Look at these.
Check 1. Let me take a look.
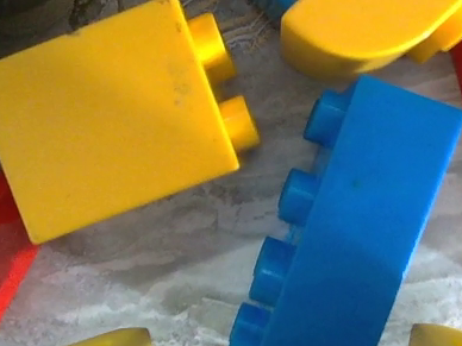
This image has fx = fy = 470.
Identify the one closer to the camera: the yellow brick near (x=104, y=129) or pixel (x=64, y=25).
The yellow brick near (x=104, y=129).
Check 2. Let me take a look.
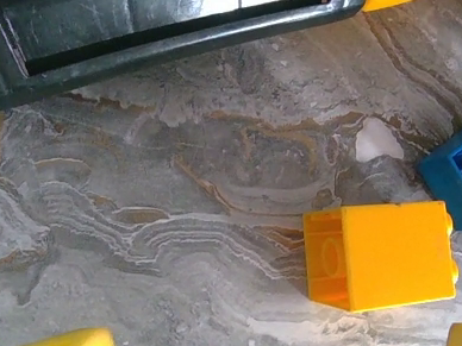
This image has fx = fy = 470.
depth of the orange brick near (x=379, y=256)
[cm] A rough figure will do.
14 centimeters.
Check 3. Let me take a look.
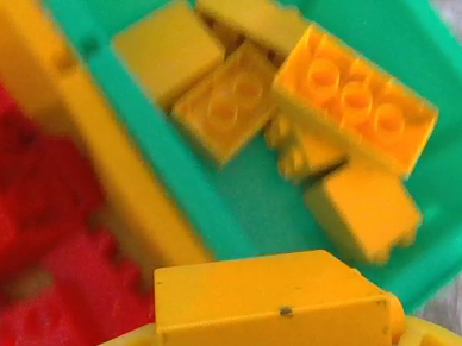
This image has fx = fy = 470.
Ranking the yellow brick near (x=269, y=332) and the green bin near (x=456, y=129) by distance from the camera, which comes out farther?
The green bin.
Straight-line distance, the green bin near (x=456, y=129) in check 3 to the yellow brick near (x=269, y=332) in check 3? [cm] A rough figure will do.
14 centimeters.
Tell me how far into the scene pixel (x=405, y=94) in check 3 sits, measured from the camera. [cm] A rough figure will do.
18 centimeters.
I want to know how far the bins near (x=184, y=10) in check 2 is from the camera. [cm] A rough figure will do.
13 centimeters.
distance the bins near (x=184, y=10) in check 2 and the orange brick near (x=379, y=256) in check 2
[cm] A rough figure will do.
9 centimeters.
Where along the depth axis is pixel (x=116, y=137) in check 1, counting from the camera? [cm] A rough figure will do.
8 centimeters.
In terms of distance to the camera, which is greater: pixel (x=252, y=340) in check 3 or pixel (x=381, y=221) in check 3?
Pixel (x=381, y=221) in check 3.
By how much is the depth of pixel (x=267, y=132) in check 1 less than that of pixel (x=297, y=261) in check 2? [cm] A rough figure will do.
6 centimeters.
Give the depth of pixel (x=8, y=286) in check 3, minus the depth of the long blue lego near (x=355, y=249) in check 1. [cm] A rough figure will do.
11 centimeters.
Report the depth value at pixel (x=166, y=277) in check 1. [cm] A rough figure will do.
11 centimeters.
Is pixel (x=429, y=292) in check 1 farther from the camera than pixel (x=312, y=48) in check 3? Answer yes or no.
No.
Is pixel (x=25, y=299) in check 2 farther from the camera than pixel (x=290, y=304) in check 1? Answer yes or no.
Yes.
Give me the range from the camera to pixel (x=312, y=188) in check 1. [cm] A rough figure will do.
8 centimeters.
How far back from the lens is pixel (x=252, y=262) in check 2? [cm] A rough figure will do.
16 centimeters.
